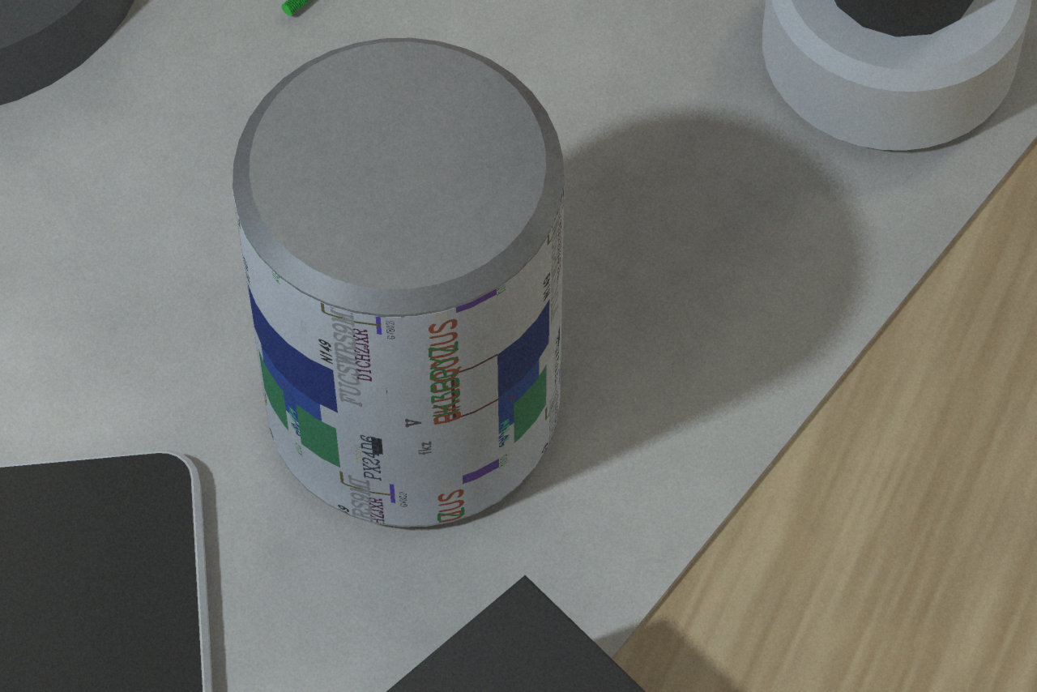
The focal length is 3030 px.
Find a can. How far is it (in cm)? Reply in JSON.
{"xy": [404, 277], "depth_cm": 65.8}
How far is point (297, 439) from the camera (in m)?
0.73
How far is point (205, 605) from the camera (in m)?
0.73
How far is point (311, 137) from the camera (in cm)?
67.6
